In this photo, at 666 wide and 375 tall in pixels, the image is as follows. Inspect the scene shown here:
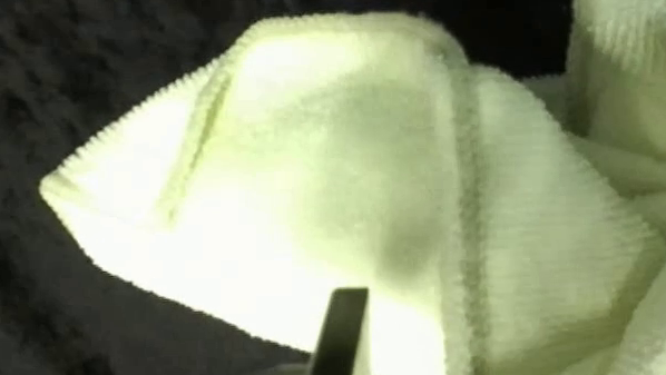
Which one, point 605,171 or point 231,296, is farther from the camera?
point 231,296

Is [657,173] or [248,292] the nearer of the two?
[657,173]

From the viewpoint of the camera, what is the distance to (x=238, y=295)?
21.0cm

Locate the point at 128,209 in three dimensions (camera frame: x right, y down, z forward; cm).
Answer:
(-5.2, 0.6, 21.8)

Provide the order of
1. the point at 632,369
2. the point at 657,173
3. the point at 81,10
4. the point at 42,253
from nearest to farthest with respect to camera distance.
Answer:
the point at 632,369 < the point at 657,173 < the point at 81,10 < the point at 42,253

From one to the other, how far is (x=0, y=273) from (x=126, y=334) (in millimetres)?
42

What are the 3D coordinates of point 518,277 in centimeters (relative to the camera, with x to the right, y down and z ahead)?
(3.9, 1.9, 16.7)

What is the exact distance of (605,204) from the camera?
6.59 inches

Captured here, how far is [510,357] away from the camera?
0.17 metres

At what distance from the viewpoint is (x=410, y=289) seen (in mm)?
177

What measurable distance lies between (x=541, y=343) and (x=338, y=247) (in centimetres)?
5.0

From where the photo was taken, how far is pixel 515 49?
0.21 m

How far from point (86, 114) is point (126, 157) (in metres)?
0.03

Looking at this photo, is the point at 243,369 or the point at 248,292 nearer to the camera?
the point at 248,292

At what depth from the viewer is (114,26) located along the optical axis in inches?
9.00

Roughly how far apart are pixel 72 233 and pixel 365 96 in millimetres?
102

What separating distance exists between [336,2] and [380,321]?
0.280ft

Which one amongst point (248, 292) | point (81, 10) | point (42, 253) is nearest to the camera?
point (248, 292)

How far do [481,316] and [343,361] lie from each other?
0.05 metres

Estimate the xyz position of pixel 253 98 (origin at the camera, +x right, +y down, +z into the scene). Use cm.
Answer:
(-1.8, -2.1, 19.6)

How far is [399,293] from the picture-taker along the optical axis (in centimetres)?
17.9

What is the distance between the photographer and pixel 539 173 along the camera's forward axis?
0.17m

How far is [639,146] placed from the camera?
181 millimetres
